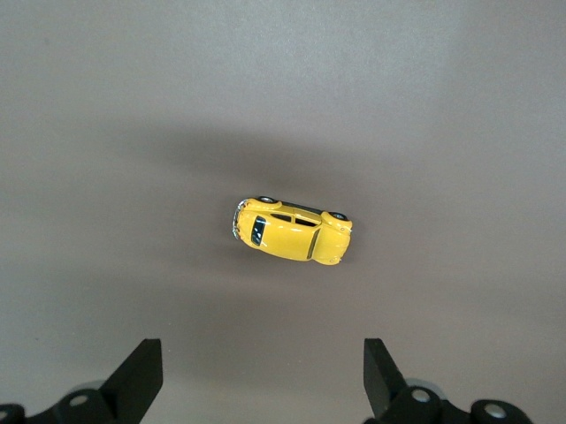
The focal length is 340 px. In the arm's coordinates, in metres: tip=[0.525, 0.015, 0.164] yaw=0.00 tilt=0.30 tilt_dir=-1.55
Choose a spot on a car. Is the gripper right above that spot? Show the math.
Car: pixel (290, 231)
Where the gripper would land: (271, 230)
Gap right in the image ≈ 0.016 m
Gap up in the image ≈ -0.001 m
Image right, in the arm's axes = (cos(yaw), sin(yaw)) = (cos(0.00), sin(0.00)) = (1.000, 0.000)
Image up, in the arm's axes = (-sin(yaw), cos(yaw)) = (0.000, 1.000)
Move = gap right × image right + gap up × image up = 0.016 × (1.000, 0.000) + (-0.001) × (0.000, 1.000) = (0.016, -0.001) m
New position = tip + move = (0.525, 0.015) + (0.016, -0.001) = (0.541, 0.014) m
Distance to move = √(0.016² + (-0.001)²) = 0.016 m
Lined up (within 0.02 m)? 0.016 < 0.02, so yes
